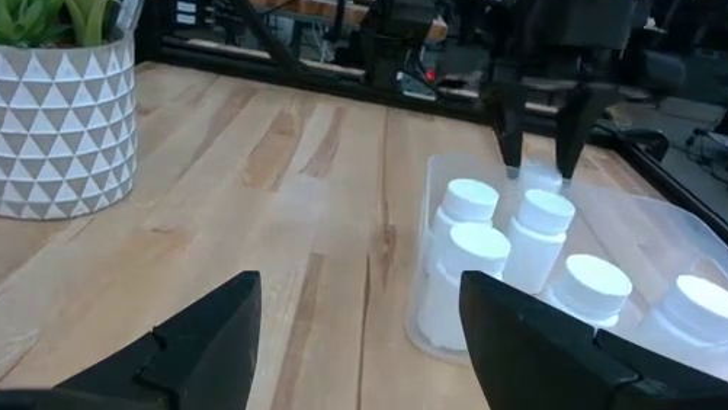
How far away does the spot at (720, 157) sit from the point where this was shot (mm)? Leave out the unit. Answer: 3549
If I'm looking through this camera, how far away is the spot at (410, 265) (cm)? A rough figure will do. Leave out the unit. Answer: 38
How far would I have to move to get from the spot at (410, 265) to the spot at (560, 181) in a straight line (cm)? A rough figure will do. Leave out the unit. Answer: 14
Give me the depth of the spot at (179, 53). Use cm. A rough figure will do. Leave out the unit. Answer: 74
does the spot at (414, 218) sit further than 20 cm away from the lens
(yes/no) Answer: Yes
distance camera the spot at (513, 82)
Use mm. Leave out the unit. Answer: 372
